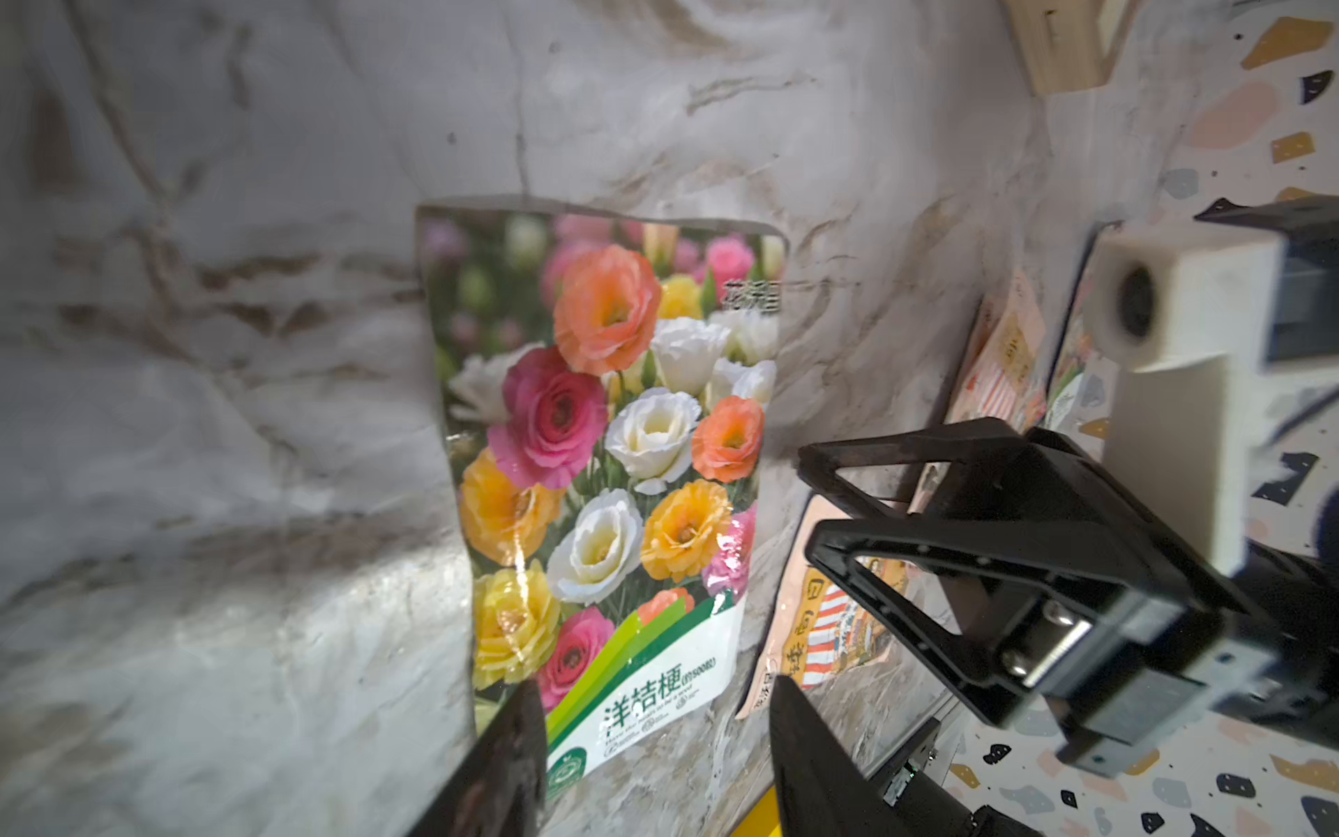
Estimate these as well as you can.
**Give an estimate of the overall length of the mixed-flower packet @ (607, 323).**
approximately 172 millimetres

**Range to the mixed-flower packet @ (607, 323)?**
approximately 122 millimetres

